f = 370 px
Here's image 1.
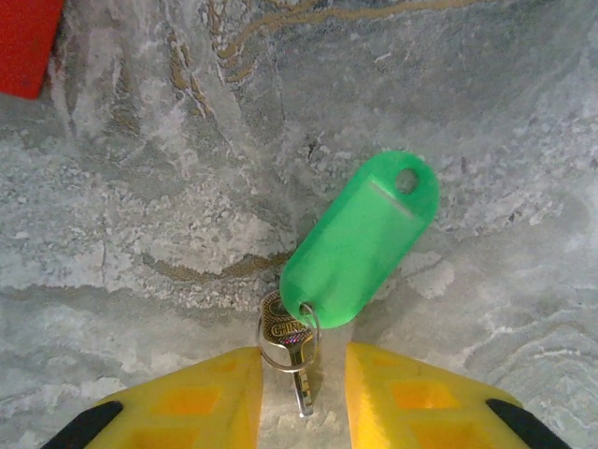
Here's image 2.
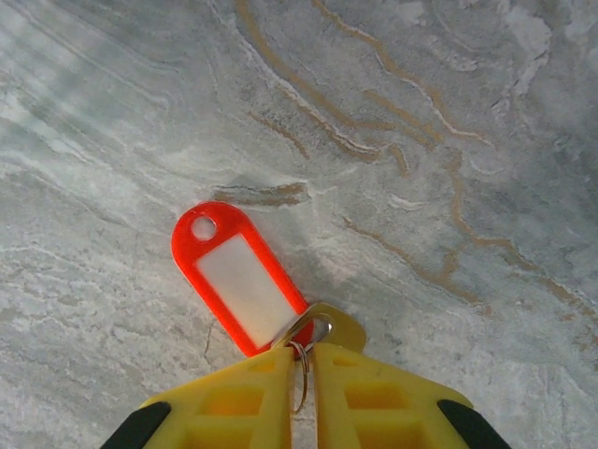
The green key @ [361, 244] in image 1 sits 0.088 m from the camera.
